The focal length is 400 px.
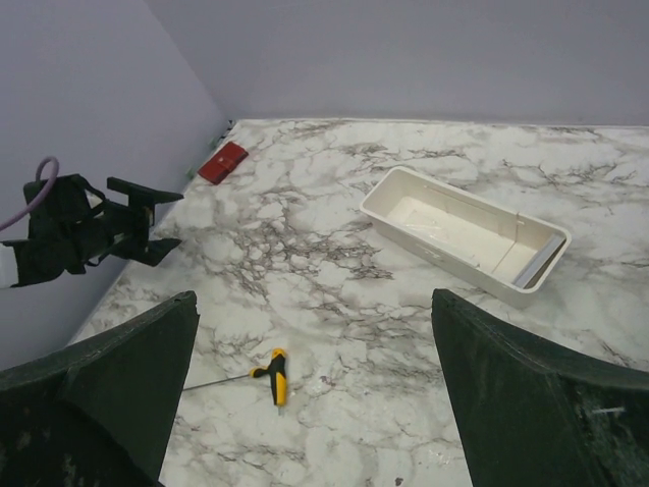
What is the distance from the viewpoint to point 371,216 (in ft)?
1.919

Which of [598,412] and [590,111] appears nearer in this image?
[598,412]

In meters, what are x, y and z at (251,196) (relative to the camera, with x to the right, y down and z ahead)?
(-0.148, -0.096, 0.810)

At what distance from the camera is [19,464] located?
0.215 feet

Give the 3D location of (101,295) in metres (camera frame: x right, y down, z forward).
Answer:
(-0.473, 0.111, 0.843)

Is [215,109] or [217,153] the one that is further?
[215,109]

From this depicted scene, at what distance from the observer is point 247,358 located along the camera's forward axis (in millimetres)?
595

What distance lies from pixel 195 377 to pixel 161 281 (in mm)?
232

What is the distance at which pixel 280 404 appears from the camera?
1.722 feet

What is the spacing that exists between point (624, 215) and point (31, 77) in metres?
0.943

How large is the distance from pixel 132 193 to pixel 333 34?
43.5 cm

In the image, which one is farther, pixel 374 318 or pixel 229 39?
pixel 229 39

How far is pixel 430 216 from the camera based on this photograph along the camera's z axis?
2.015 ft

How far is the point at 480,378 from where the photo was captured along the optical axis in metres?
0.100

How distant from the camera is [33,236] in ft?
1.794

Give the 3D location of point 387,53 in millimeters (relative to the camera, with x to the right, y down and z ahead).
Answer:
(107, -323, 676)

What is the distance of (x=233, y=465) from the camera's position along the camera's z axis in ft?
1.672

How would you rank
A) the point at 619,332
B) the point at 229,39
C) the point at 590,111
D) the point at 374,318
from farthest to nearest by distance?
the point at 229,39 → the point at 590,111 → the point at 374,318 → the point at 619,332

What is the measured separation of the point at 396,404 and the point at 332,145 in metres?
0.517

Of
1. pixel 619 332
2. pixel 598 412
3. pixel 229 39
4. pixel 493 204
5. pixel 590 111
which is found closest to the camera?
pixel 598 412

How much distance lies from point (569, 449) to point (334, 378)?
48.6 centimetres

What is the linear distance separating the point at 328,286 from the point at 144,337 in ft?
1.680

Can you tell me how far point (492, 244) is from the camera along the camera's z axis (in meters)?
0.550
